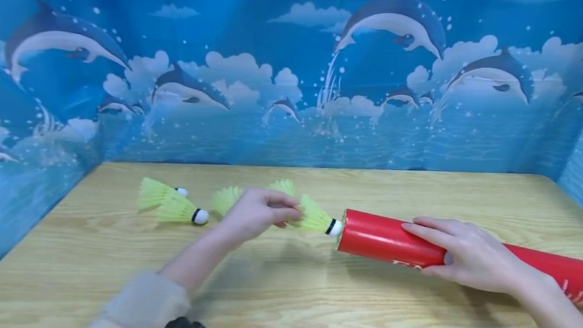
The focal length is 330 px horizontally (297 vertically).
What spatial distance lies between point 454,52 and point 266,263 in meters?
0.511

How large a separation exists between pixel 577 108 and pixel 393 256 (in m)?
0.535

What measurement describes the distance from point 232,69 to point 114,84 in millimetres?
243

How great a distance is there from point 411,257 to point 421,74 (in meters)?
0.358

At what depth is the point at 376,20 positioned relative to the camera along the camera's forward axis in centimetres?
50.8

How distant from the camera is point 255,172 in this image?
2.326ft

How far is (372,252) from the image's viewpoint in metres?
0.436

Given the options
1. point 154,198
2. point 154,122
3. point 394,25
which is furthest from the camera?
point 154,122

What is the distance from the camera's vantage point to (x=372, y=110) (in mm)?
617

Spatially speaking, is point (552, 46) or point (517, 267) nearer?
point (517, 267)

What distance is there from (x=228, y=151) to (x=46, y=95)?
32.6 centimetres

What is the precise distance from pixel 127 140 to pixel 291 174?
0.347m

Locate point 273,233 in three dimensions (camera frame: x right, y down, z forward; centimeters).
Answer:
(-3.1, 13.1, 56.4)

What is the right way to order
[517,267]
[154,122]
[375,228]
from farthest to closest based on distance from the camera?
[154,122], [375,228], [517,267]

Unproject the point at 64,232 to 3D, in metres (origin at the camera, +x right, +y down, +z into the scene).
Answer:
(-0.372, 0.123, 0.564)

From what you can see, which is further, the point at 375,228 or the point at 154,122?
the point at 154,122

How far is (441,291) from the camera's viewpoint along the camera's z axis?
18.27 inches

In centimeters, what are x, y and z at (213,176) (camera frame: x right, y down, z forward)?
(-16.3, 2.9, 70.1)

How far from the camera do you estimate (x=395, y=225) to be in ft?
1.423

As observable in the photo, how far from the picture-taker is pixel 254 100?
639 millimetres

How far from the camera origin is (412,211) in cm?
59.3

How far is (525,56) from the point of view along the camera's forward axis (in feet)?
1.768
